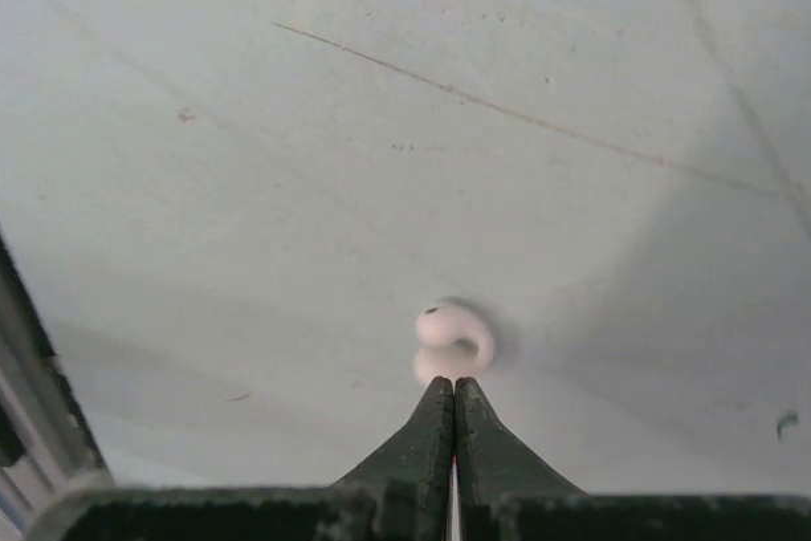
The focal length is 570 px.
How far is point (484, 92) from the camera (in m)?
0.12
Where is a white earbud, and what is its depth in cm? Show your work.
Location: (452, 330)
Endpoints: (422, 343), (494, 343)
Apparent span = 494 - 422 = 72 px
True span ~ 2.2 cm
Depth = focal length * true span / apparent span = 570 * 2.2 / 72 = 17.4 cm
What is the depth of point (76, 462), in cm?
32.2
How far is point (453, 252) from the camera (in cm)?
14.9
